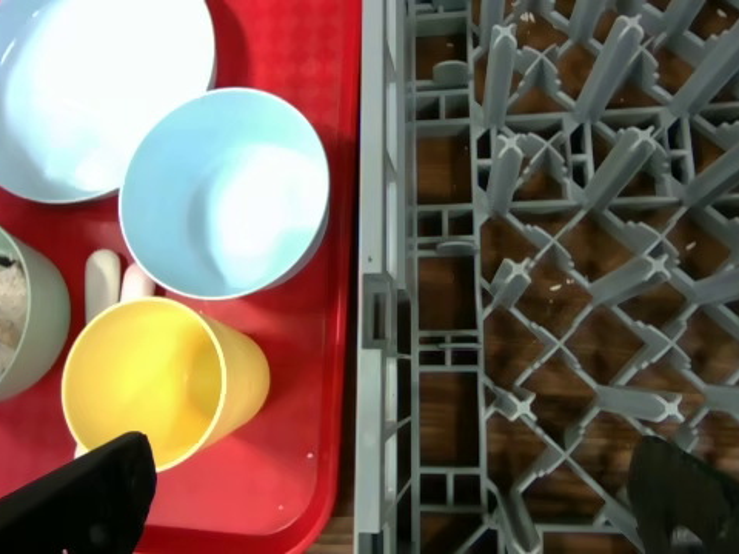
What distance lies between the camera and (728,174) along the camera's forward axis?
0.729 feet

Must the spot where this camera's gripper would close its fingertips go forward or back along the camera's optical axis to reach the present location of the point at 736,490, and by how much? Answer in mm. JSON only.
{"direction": "back", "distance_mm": 27}

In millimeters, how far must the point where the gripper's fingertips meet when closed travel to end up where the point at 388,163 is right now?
145

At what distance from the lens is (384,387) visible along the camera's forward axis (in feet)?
0.641

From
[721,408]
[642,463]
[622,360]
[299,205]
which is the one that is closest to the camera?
[642,463]

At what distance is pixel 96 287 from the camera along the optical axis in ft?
1.038

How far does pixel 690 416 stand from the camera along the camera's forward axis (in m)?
0.246

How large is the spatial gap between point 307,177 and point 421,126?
0.075m

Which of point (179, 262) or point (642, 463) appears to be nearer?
point (642, 463)

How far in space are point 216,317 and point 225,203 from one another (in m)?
0.071

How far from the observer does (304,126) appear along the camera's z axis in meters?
0.273

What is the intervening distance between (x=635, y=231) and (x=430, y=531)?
0.626ft

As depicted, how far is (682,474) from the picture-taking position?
0.077 metres

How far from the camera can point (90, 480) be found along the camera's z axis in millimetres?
77

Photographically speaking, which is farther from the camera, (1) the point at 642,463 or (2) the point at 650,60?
(2) the point at 650,60

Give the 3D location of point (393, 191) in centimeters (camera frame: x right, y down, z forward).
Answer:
(1.1, -3.7, 21.5)

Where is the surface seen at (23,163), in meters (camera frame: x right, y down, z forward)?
(-0.233, -0.077, 0.345)

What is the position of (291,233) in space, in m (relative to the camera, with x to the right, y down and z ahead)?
(-0.047, -0.027, 0.306)

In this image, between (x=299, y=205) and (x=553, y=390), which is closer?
(x=553, y=390)

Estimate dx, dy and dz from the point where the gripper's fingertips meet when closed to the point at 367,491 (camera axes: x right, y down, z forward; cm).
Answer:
(-0.5, 4.4, 8.9)

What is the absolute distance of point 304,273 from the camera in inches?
11.96

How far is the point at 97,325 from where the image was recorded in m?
0.234

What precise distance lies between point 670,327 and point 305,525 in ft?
0.723

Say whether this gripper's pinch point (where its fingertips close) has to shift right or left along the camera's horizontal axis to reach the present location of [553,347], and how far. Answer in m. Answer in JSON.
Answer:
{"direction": "right", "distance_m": 0.092}

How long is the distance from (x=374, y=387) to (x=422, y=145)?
0.171 m

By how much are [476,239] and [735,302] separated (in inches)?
5.52

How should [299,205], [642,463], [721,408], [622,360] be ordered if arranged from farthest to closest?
[299,205] > [622,360] > [721,408] > [642,463]
